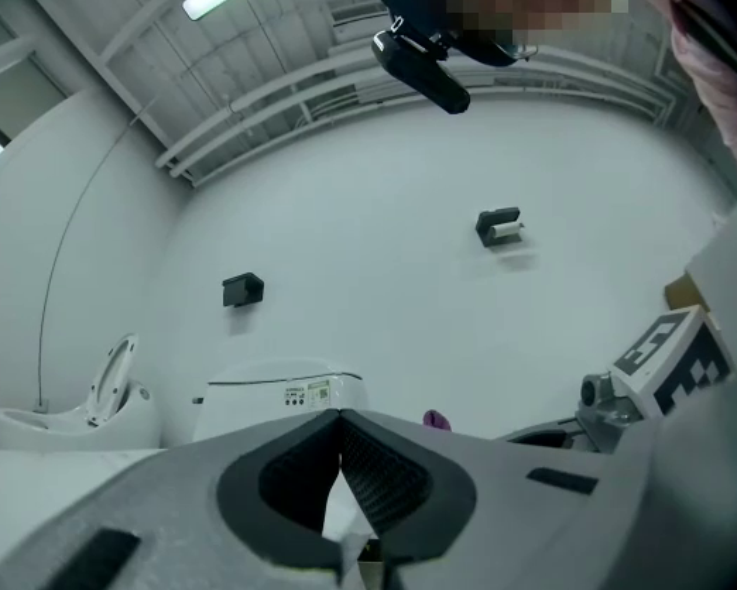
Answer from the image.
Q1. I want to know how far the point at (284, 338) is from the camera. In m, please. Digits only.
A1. 0.794

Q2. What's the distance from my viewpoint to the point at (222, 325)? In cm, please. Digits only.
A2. 88.2

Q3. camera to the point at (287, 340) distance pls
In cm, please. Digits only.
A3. 78.7

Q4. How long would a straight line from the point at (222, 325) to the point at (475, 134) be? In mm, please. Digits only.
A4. 1852

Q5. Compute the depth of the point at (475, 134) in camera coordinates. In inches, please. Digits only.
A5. 45.0

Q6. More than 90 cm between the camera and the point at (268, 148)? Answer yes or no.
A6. yes

